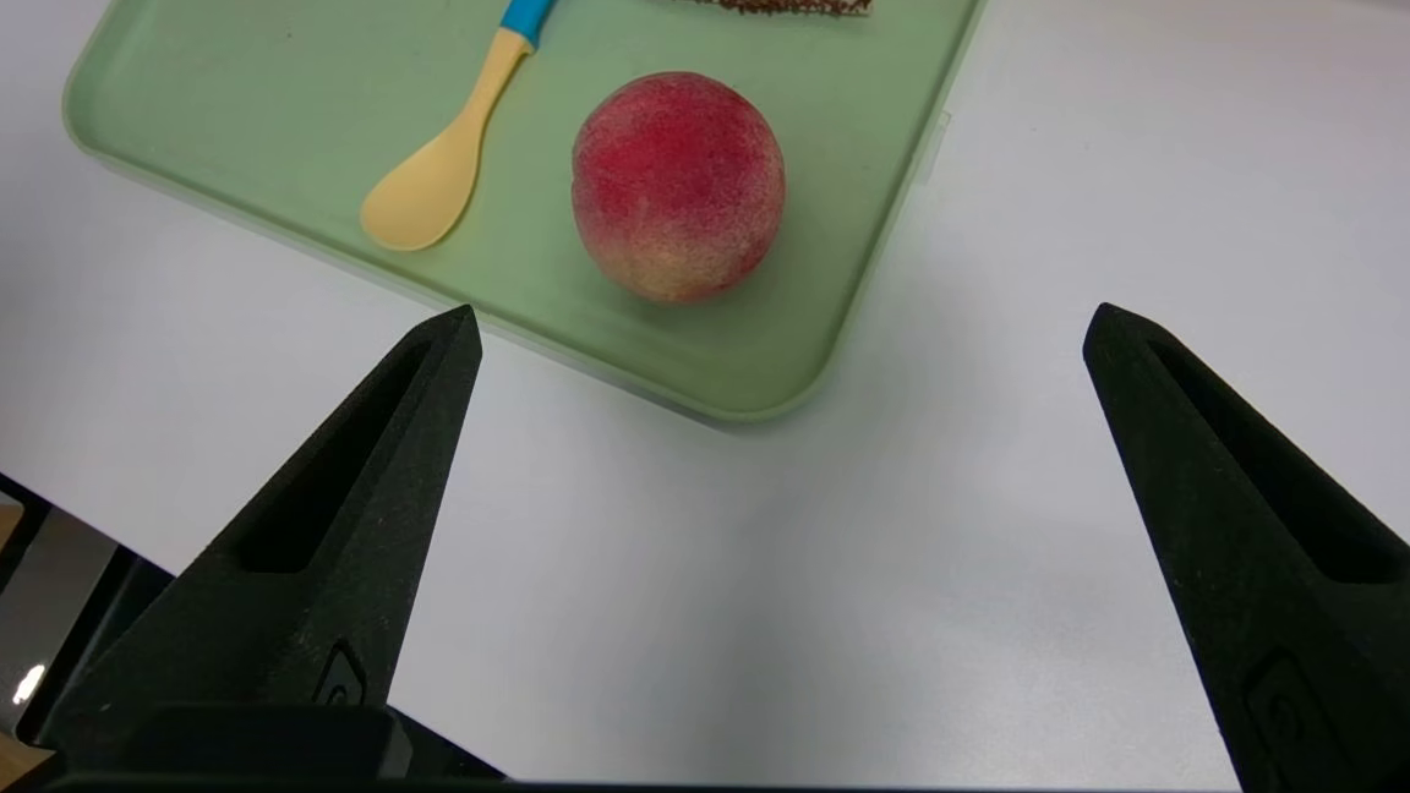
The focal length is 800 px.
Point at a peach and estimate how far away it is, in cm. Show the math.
Location: (681, 178)
Edge pixels: (678, 72), (678, 301)
Apparent span = 301 − 72 = 229 px
Actual span ≈ 7.2 cm
Depth = focal length × actual span / apparent span = 800 × 7.2 / 229 = 25.2 cm
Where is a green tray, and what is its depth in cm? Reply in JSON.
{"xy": [289, 45], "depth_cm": 36.1}
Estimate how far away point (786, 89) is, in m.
0.31
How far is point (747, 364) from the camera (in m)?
0.29
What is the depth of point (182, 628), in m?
0.07
